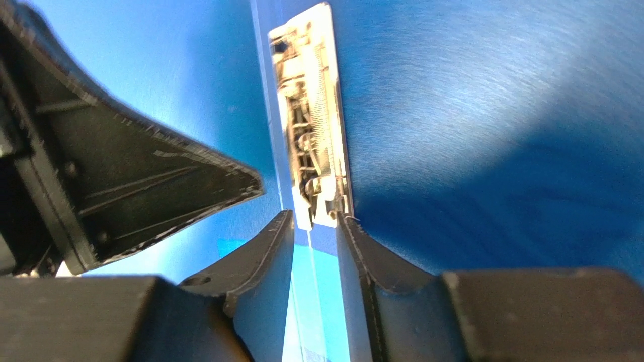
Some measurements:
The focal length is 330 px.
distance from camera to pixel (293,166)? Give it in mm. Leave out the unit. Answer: 168
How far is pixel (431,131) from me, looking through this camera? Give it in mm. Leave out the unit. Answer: 112
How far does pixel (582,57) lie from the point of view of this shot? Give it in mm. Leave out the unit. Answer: 79
